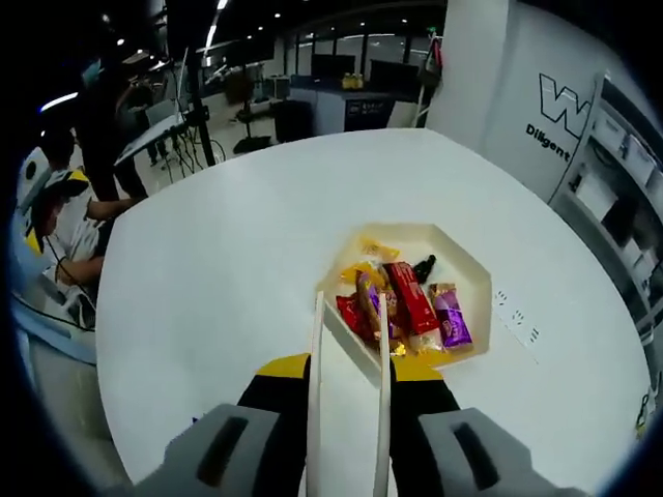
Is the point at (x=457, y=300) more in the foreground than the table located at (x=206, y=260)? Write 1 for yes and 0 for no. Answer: 1
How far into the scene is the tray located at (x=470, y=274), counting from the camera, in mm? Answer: 262 millimeters
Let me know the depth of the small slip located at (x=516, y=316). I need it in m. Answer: 0.24 meters
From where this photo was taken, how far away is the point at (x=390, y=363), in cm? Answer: 10 centimeters
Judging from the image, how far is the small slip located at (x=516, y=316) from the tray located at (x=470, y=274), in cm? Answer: 10 centimeters
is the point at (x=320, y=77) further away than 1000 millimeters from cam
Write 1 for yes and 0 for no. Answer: 1
